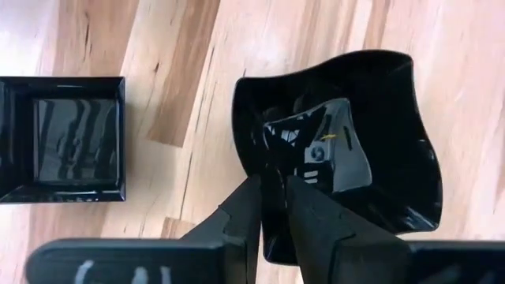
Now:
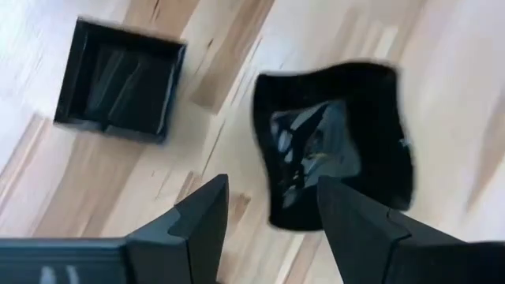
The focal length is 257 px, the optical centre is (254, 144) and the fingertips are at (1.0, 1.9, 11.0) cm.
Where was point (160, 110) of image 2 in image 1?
[114, 158]
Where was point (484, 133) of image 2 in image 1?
[499, 117]
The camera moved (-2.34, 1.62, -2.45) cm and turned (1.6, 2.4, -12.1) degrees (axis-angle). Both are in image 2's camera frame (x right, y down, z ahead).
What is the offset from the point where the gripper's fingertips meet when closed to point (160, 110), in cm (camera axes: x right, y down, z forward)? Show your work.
Same point in image 1: (114, 158)
Lens distortion: small
Corrected for the turn = (114, 158) rotated by (-1.6, -2.4, 12.1) degrees = (99, 134)
Parallax in x = 99 - 160 = -61 px
Pixels from centre = 99 - 254 = -155 px
Depth = (focal length * move right - pixels from centre * move ahead) / parallax = (257 * (-2.34) - (-155) * (-2.45)) / (-61) = (-601.38 - 379.75) / (-61) = -981.13 / (-61) = 16.1 cm
Right of the camera = (x - centre x) * depth / focal length = (160 - 254) * 16.1 / 257 = -5.9 cm
Down from the camera = (y - centre y) * depth / focal length = (110 - 144) * 16.1 / 257 = -2.1 cm
From the fingertips = (right, down, depth) - fingertips = (-5.9, -2.1, 16.1) - (1.0, 1.9, 11.0) = (-6.9, -4.0, 5.1) cm
Would the fingertips close on that exact spot? no
